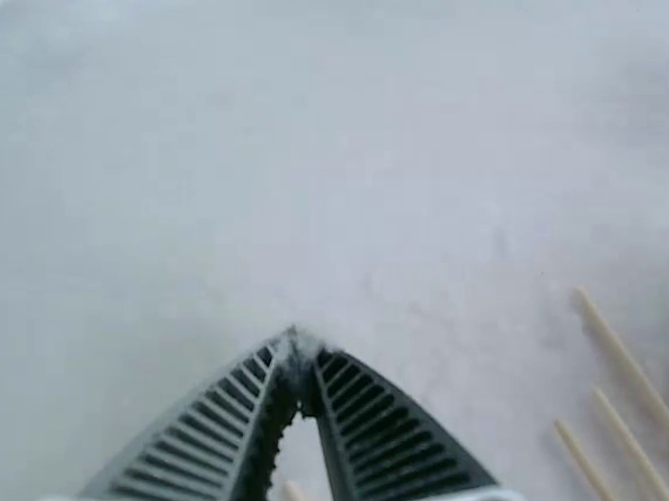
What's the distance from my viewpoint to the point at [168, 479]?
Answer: roughly 8.8 cm
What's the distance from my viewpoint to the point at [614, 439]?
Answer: roughly 18.8 cm
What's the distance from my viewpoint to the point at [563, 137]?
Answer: roughly 24.4 cm
